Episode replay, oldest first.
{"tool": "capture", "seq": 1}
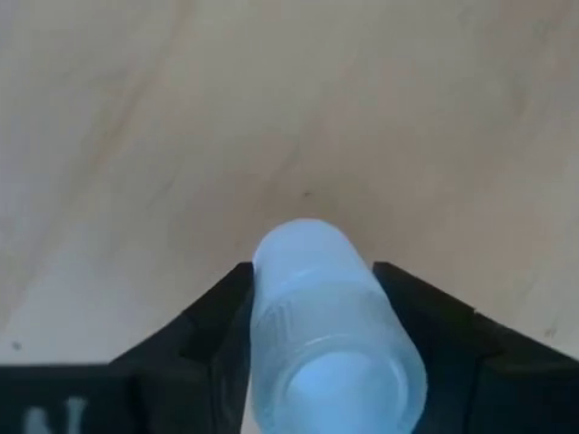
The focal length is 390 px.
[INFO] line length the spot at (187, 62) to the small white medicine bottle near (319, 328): 89 mm.
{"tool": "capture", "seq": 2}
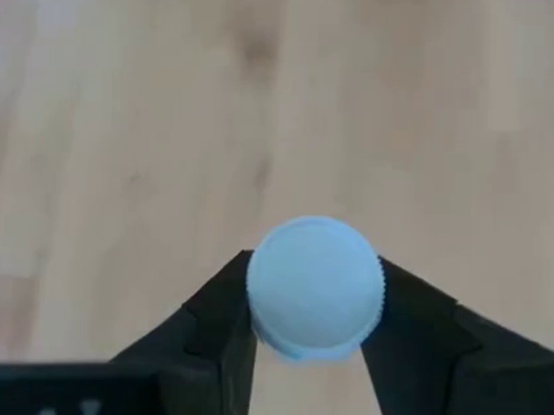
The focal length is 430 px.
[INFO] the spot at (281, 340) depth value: 79 mm.
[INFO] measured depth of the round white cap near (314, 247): 83 mm.
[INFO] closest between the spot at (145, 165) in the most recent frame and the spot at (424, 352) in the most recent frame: The spot at (424, 352) in the most recent frame.
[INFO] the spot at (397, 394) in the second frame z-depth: 77 mm.
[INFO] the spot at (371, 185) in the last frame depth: 275 mm.
